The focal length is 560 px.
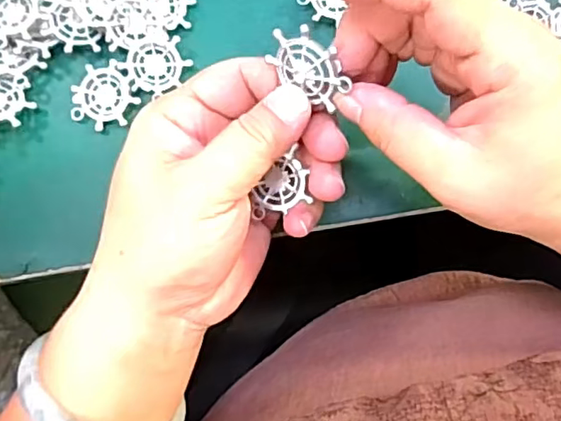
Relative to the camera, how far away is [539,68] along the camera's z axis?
0.160m

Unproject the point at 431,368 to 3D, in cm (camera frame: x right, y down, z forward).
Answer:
(7.3, 7.5, 25.8)

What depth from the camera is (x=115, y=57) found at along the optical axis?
0.294 meters

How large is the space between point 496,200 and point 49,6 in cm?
23.3

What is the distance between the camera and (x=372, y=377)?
26.7 centimetres

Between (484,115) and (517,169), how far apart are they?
0.021m

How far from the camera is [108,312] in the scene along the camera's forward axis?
0.216 meters

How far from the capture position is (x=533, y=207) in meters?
0.184

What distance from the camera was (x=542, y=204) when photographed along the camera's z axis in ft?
0.602

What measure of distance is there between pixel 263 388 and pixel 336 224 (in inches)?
3.67

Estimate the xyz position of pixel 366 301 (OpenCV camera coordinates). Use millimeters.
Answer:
(57, 58, 353)

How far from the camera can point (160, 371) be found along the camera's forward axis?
0.756 feet

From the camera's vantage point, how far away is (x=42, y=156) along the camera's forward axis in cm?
30.0

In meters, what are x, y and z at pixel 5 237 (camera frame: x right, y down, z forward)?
(-0.128, 0.013, 0.296)

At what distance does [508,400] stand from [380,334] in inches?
4.23

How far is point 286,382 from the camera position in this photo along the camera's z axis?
29.0cm

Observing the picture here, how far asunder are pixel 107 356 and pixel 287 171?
0.097 metres

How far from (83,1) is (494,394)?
0.851ft
